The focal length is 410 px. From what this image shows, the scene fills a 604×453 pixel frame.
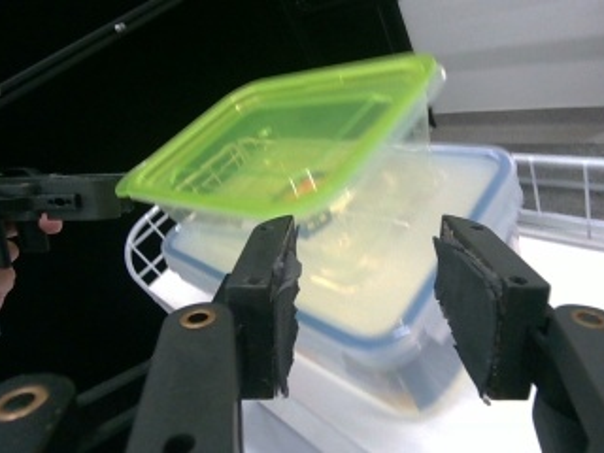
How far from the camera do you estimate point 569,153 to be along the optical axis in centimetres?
143.4

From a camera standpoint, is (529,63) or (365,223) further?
(529,63)

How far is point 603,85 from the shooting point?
1385 millimetres

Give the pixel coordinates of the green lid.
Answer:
(293, 121)

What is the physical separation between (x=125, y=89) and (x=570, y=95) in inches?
60.65

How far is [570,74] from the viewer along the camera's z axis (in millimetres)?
1431

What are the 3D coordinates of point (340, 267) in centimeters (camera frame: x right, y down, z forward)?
(1.8, 1.8, 18.2)

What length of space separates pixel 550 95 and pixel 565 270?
1667mm

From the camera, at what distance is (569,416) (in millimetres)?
63

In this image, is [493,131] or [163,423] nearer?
[163,423]

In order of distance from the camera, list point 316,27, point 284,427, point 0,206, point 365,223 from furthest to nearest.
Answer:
point 316,27
point 284,427
point 0,206
point 365,223

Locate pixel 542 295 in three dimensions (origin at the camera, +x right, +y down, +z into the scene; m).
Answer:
(0.043, 0.012, 0.070)

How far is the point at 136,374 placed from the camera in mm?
66

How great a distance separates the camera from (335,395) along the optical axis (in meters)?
0.209

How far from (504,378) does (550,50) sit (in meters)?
1.736

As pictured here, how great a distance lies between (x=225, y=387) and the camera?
0.185ft

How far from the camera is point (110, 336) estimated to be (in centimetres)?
118.8

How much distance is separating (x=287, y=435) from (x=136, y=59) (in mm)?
1035
